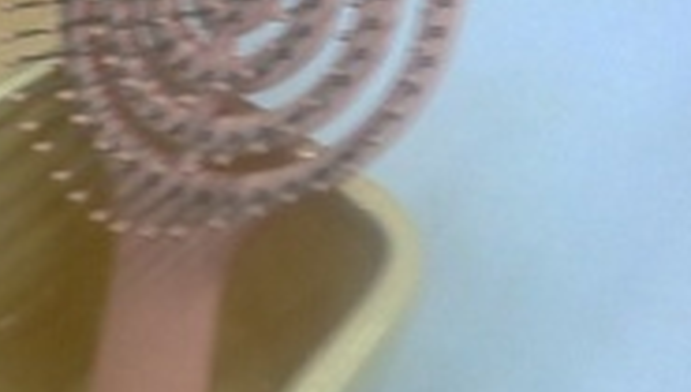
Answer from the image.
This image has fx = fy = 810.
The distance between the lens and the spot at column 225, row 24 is 12.6 centimeters.
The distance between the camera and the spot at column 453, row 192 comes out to 29.3 centimeters.
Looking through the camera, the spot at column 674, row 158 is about 32.1 centimeters away.
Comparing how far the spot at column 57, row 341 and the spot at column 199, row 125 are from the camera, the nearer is the spot at column 199, row 125.
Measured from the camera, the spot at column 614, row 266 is 28.4 centimeters away.
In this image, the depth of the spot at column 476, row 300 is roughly 26.6 centimeters.
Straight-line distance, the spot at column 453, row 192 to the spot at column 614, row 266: 5.8 centimeters.
